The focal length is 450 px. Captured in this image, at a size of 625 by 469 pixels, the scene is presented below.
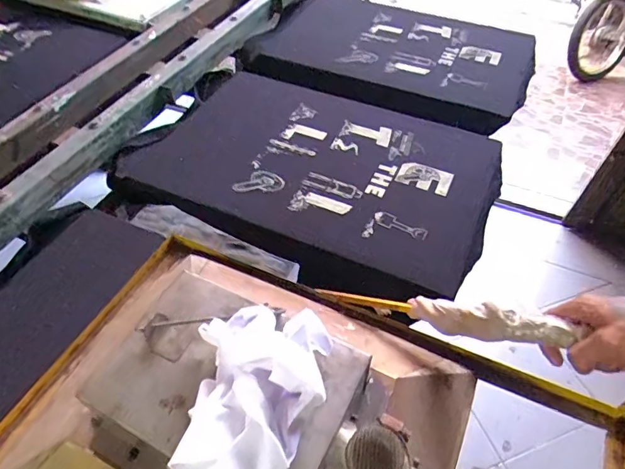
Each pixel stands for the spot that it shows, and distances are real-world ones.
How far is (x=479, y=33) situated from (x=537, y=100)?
155.5cm

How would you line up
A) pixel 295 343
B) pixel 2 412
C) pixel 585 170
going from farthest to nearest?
pixel 585 170 → pixel 2 412 → pixel 295 343

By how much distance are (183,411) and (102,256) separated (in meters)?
0.477

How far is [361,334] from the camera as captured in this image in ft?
1.723

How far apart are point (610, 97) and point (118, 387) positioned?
8.883 feet

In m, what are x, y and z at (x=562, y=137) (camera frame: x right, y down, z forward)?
(1.170, -0.452, 2.109)

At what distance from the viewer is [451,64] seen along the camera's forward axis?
3.316ft

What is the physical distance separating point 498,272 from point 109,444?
6.382 ft

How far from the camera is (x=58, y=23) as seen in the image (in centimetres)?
105.3

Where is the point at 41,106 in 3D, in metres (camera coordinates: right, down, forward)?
(-0.495, -0.234, 0.824)

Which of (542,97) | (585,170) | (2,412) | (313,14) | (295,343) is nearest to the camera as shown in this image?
(295,343)

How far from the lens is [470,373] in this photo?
0.508 metres

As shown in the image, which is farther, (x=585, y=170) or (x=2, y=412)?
(x=585, y=170)

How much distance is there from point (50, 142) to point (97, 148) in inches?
4.69

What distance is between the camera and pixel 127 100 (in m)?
0.816

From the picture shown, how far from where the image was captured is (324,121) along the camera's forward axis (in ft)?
2.861

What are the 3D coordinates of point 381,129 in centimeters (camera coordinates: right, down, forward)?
(13.3, -20.3, 86.8)

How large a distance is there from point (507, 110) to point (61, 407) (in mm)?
982

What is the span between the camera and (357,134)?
87.0 centimetres

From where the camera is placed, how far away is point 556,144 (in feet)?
6.858

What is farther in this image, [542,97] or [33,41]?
[542,97]

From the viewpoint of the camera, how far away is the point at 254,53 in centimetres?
103.7

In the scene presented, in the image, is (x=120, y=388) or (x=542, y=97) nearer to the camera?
(x=120, y=388)
